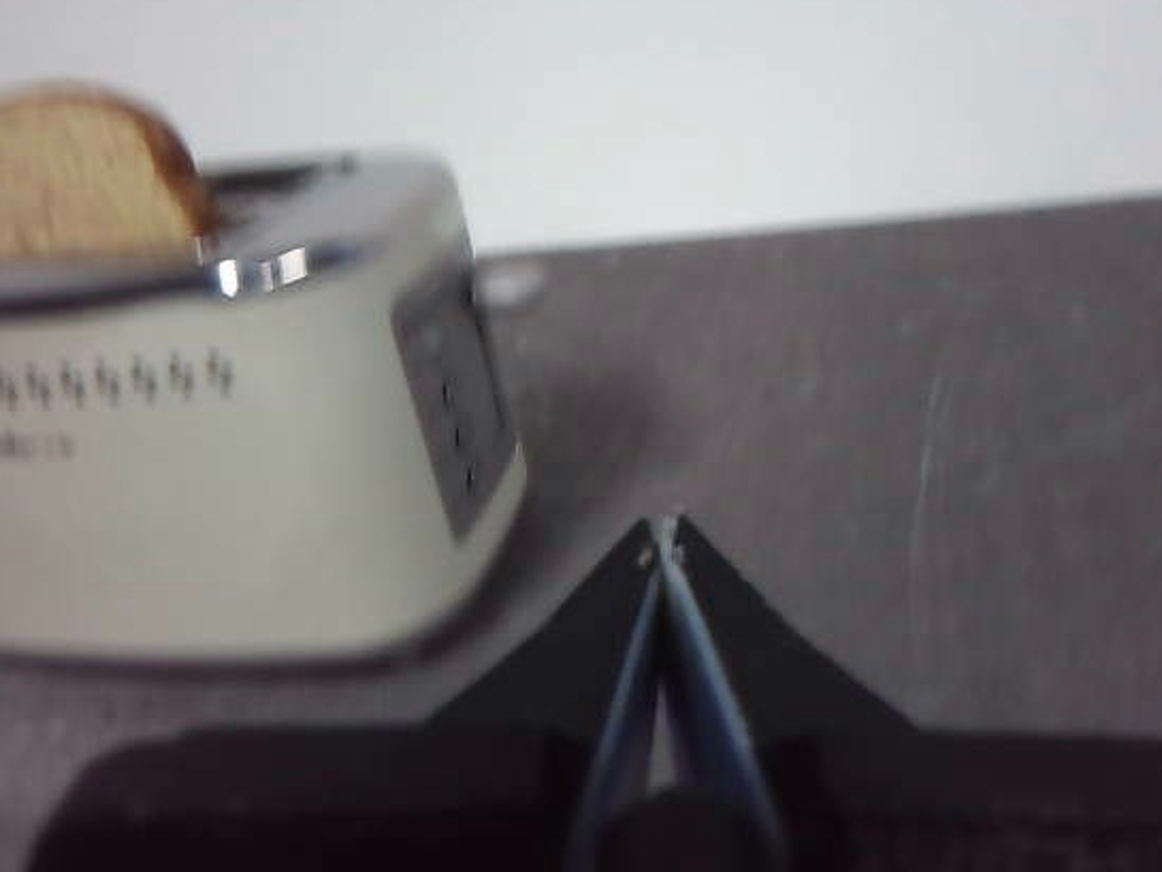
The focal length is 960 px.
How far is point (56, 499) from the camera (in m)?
0.349
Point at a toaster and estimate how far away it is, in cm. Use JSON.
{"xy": [246, 450], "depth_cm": 32.9}
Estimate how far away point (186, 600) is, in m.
0.365
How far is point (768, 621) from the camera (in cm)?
9.9
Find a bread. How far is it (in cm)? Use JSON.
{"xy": [79, 173], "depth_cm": 35.2}
